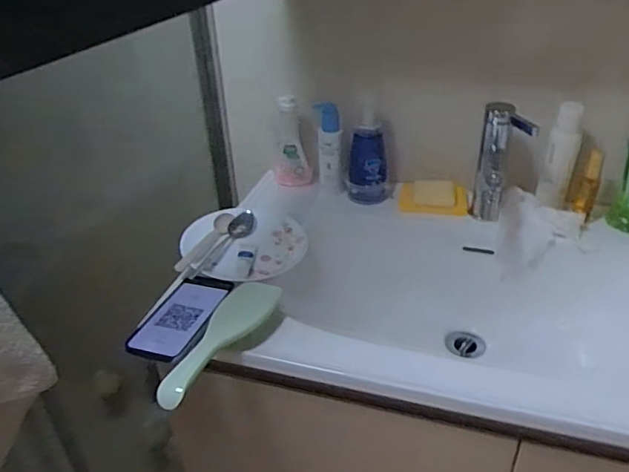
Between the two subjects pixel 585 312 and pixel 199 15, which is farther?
pixel 199 15

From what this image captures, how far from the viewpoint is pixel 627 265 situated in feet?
2.63

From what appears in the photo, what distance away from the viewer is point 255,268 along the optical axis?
2.578 ft

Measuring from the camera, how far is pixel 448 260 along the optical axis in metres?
0.90

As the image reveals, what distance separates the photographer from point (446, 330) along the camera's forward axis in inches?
35.05

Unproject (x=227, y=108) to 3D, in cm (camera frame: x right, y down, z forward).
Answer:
(-16.6, -24.2, 104.8)

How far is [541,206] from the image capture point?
85.7 centimetres

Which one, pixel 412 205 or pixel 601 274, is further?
pixel 412 205

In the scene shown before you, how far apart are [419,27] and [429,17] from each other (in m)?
0.02

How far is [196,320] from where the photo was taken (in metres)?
0.68

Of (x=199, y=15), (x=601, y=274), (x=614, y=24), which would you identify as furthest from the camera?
(x=199, y=15)

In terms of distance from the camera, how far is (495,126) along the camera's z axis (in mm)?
804

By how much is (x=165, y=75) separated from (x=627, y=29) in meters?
0.67

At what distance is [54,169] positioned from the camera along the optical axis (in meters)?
0.70

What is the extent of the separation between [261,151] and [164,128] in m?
0.23

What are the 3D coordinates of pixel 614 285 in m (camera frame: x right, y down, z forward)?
(0.441, 0.072, 0.809)

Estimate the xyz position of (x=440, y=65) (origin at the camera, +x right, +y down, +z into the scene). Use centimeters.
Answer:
(21.1, -28.5, 92.3)

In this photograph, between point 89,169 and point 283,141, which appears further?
point 283,141

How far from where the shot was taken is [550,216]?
85.1cm

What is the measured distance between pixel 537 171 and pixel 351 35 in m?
0.37

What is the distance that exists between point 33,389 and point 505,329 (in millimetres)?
665

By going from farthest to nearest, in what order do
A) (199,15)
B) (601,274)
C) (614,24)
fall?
(199,15)
(601,274)
(614,24)

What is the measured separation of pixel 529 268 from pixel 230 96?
61.6 centimetres
